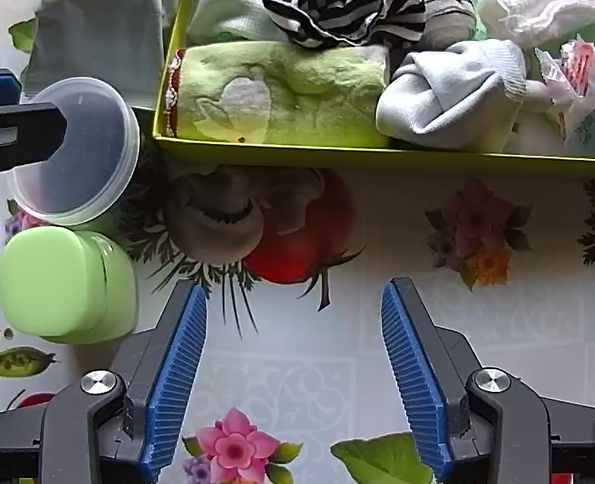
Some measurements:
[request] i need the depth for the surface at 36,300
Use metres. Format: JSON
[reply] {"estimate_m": 0.178}
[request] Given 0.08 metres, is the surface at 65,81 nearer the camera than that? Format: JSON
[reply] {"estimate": false}
